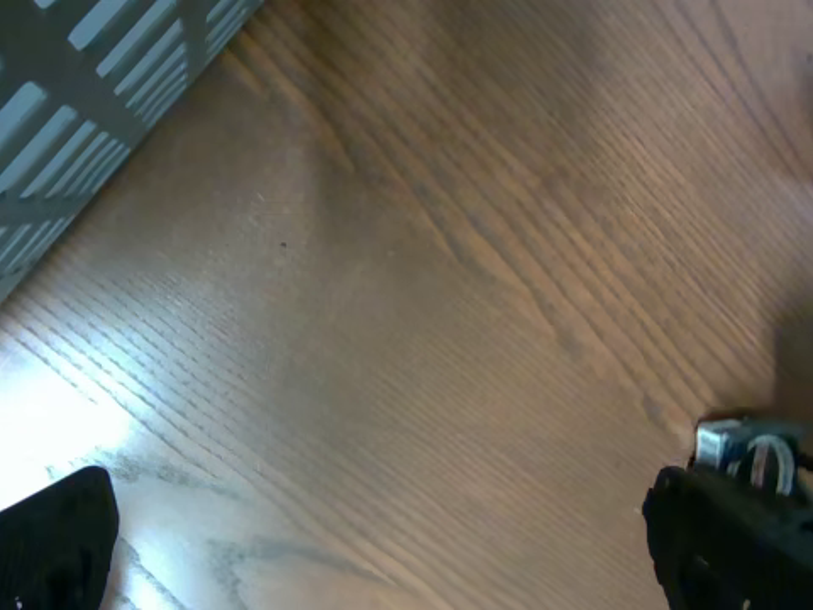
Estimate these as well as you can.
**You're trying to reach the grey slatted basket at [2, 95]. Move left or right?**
Going by the photo, left.

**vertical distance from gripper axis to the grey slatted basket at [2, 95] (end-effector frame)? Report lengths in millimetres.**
62 millimeters up relative to the gripper axis.

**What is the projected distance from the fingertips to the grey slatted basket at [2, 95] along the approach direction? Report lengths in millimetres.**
48 millimeters more.

